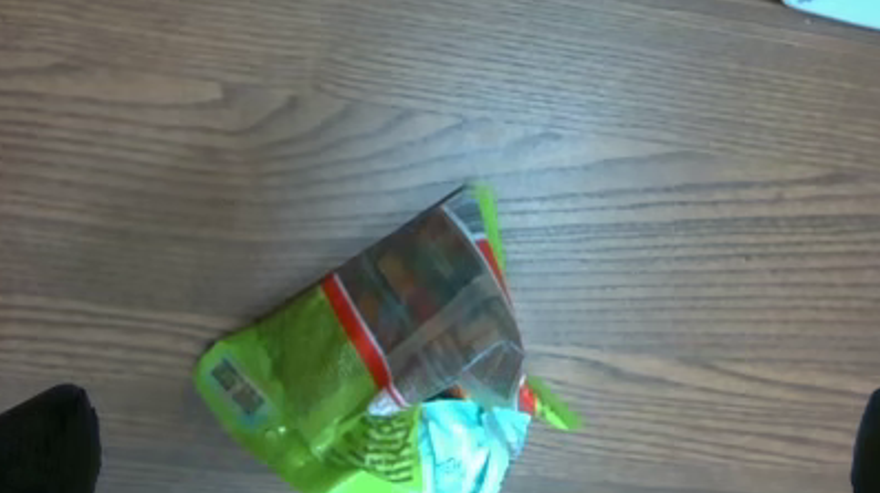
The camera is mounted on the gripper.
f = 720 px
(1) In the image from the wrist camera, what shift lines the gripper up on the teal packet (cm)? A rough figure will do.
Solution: Correction is 0 cm right and 20 cm down.
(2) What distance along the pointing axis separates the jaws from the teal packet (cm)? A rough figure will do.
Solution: Looks like 19 cm.
